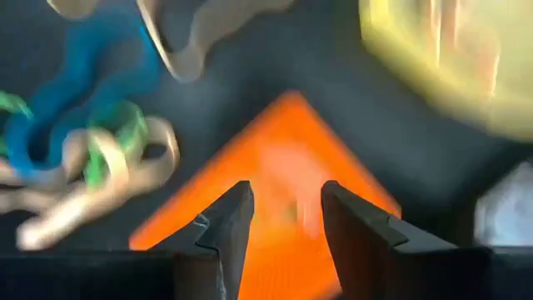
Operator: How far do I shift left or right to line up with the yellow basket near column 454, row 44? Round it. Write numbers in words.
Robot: Right: thirteen centimetres
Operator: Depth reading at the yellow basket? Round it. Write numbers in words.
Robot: Nineteen centimetres
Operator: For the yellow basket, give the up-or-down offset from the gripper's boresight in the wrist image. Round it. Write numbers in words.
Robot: Up: six centimetres
